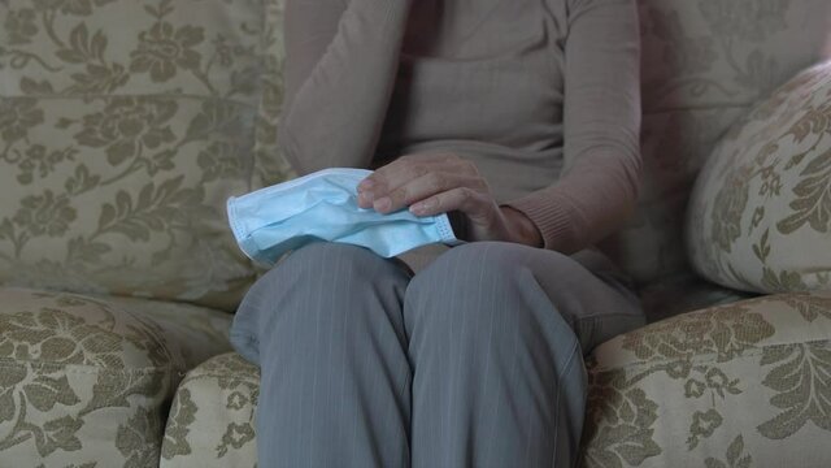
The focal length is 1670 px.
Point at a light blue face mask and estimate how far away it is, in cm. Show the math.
Pixel: (326, 219)
Opposite edges: (227, 211), (451, 229)
Span in the image = √((451 − 227)² + (229 − 211)²) = 225 px
Actual span ≈ 16.5 cm
Depth = focal length × actual span ÷ span in the image = 1670 × 16.5 ÷ 225 = 122.5 cm
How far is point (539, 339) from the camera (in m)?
1.142
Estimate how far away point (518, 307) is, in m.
1.138
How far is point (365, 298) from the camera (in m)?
1.165
